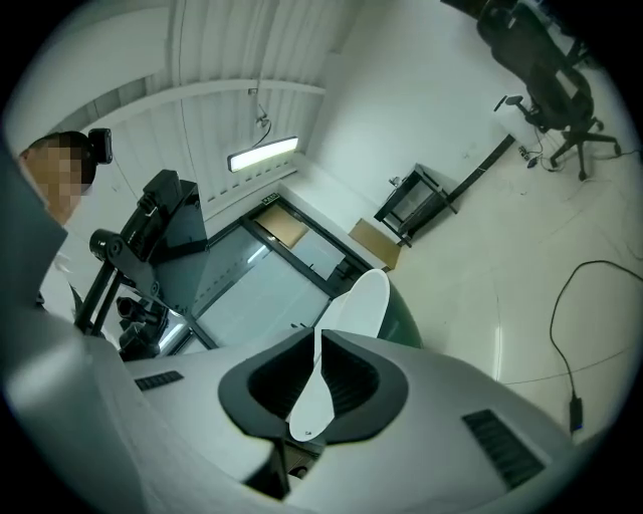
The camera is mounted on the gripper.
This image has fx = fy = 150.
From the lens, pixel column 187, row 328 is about 152 cm away.
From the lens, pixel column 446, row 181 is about 173 cm away.
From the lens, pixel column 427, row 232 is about 209 cm away.
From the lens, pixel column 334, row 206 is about 275 cm away.
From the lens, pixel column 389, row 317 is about 76 cm away.
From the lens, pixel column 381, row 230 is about 276 cm away.
